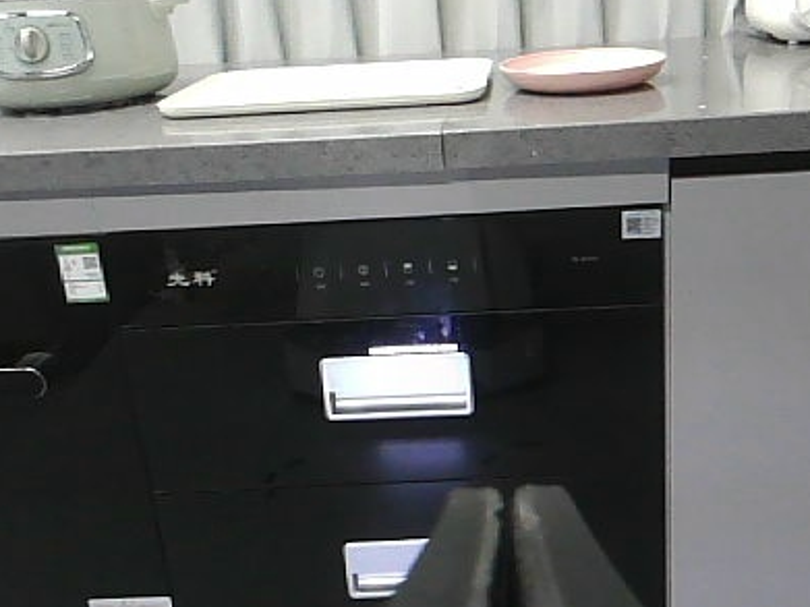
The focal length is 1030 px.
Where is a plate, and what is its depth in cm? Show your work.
Position in the image: (608, 75)
Endpoints: (502, 70), (657, 70)
Size in pixels = 657 − 502 = 155 px
Physical size ≈ 18.3 cm
Distance from the camera = focal length × physical size ÷ size in pixels = 1030 × 18.3 ÷ 155 = 121.6 cm
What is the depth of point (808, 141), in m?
1.01
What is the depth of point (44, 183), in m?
1.05
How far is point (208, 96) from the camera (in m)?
1.24
